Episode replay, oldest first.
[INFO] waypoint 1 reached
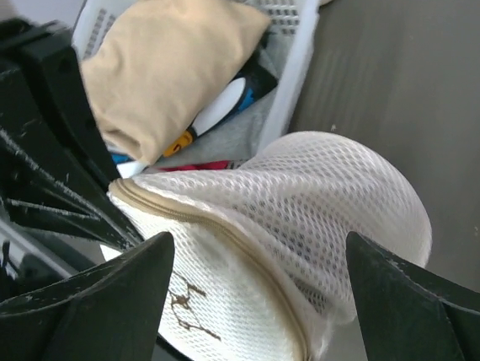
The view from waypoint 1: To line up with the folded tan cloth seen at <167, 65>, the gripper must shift left.
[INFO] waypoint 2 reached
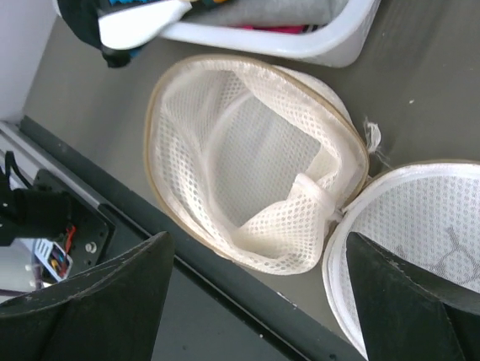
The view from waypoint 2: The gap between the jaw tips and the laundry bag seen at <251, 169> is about 145 mm.
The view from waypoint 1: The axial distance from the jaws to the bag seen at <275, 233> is 10 mm.
